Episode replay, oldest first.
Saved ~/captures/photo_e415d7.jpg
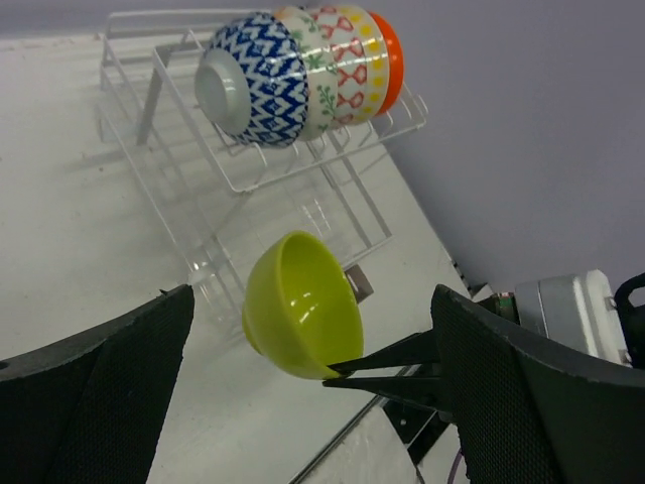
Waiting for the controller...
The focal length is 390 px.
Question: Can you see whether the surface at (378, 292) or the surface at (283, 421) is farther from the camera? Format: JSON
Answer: {"value": "surface at (378, 292)"}

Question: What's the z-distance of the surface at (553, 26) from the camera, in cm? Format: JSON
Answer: {"value_cm": 60.2}

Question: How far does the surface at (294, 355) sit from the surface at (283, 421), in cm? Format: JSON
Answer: {"value_cm": 35.0}

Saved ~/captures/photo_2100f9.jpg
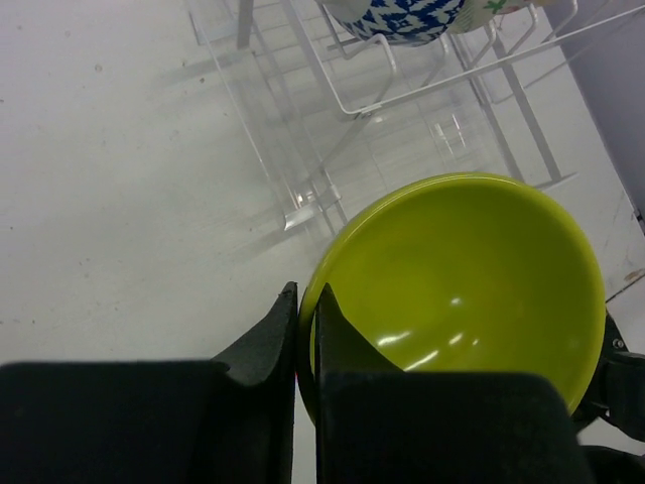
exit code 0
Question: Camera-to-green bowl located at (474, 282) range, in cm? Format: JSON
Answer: {"value_cm": 17.6}

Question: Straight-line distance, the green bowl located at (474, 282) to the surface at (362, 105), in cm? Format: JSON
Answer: {"value_cm": 38.3}

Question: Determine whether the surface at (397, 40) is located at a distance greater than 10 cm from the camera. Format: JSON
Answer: {"value": true}

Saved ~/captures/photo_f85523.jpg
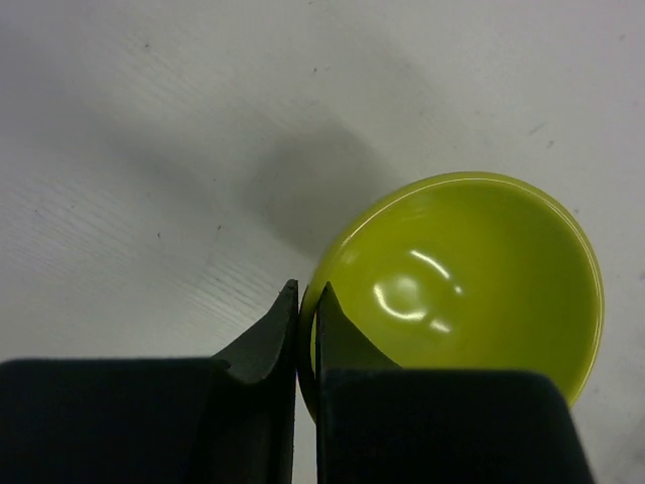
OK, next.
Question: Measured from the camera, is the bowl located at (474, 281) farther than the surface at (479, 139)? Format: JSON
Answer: {"value": false}

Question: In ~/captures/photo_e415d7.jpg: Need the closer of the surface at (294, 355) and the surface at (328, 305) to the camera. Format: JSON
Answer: {"value": "surface at (294, 355)"}

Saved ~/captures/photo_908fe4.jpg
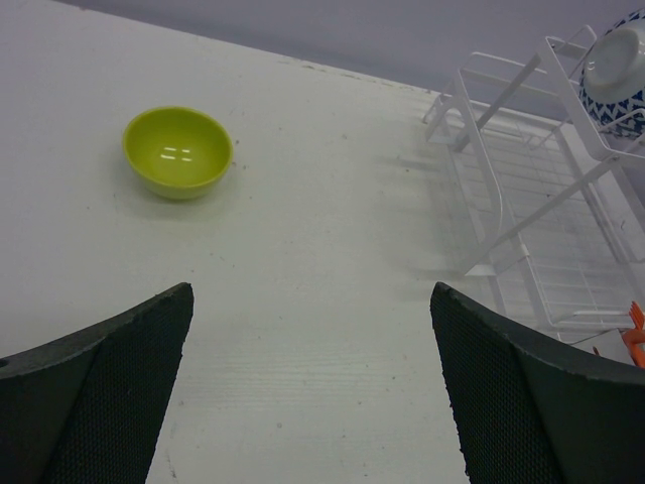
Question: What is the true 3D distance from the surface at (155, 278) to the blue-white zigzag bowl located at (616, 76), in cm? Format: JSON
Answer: {"value_cm": 46.7}

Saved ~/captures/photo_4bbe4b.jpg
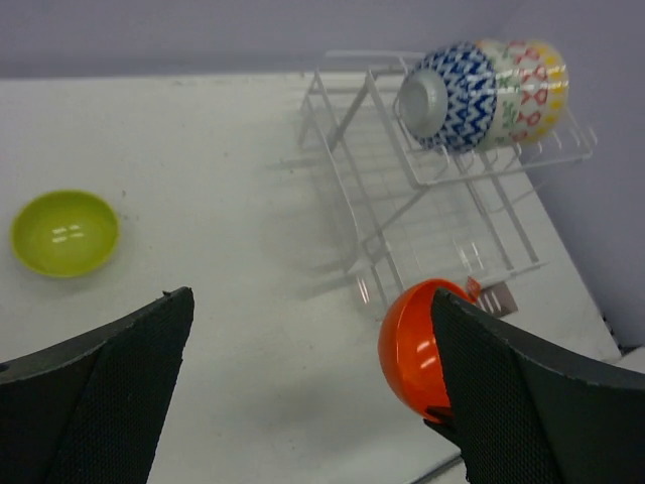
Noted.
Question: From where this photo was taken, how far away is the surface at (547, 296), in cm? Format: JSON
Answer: {"value_cm": 75.2}

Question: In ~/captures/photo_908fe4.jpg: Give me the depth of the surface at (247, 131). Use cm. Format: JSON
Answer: {"value_cm": 53.2}

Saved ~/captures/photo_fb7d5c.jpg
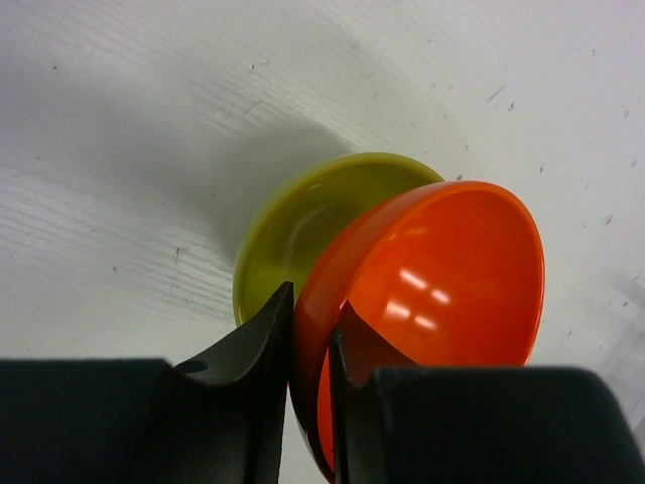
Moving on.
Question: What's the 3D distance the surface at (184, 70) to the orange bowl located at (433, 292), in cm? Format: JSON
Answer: {"value_cm": 15.1}

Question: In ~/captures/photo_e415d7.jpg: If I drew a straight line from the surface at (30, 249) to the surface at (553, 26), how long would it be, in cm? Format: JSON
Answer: {"value_cm": 79.3}

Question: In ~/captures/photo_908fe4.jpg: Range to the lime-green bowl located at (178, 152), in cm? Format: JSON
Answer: {"value_cm": 45.5}

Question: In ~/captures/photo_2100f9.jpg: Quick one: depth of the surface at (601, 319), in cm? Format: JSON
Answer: {"value_cm": 14.8}

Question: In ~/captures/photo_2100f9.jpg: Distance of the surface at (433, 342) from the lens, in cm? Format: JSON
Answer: {"value_cm": 18.3}

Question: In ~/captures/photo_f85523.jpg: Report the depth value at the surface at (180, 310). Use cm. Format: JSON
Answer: {"value_cm": 20.7}

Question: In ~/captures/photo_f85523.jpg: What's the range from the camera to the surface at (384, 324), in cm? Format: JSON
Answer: {"value_cm": 18.2}

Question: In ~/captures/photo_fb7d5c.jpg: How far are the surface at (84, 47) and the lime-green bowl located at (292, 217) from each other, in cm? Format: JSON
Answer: {"value_cm": 10.9}

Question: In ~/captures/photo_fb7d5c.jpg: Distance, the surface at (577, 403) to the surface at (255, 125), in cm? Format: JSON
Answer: {"value_cm": 17.6}

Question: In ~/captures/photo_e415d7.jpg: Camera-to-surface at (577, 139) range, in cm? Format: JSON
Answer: {"value_cm": 63.9}

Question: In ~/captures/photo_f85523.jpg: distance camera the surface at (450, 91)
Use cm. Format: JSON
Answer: {"value_cm": 21.7}

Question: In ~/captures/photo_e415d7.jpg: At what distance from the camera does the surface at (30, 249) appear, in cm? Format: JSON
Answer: {"value_cm": 45.6}

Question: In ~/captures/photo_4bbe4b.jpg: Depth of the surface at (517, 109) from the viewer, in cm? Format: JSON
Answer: {"value_cm": 40.1}

